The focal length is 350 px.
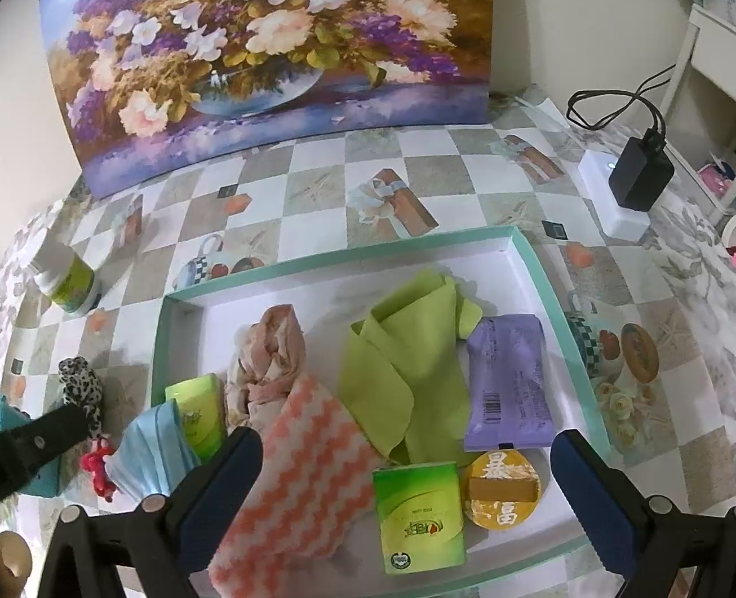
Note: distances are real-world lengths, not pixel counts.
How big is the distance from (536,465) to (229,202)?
37.3 cm

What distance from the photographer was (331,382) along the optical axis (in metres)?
0.23

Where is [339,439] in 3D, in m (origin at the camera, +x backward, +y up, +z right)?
(-0.184, -0.079, -0.017)

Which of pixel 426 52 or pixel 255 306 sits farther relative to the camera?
pixel 426 52

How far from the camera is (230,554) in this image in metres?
0.13

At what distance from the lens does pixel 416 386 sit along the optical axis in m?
0.20

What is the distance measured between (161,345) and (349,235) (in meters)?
0.18

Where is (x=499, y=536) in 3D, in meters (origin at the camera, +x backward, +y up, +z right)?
(-0.166, -0.147, 0.078)

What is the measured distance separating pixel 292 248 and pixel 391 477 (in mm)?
209

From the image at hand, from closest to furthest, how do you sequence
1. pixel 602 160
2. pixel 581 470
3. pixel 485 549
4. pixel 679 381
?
pixel 581 470 → pixel 485 549 → pixel 679 381 → pixel 602 160

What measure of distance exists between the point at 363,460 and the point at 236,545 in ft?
0.29

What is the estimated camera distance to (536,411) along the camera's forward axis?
0.610ft

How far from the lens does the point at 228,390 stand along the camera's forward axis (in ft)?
0.68

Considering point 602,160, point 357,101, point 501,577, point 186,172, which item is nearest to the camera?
point 501,577

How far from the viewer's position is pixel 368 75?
1.142 feet

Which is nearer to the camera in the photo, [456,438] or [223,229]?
[456,438]

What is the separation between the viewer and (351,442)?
7.36 inches

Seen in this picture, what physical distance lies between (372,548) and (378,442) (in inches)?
2.79

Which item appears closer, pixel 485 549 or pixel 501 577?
pixel 501 577

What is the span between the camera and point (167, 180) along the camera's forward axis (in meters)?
0.40

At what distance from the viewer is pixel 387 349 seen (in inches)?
8.38

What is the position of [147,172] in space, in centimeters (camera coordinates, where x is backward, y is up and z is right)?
(-40.5, 18.8, -32.2)

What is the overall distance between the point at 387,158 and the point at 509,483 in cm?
32.6
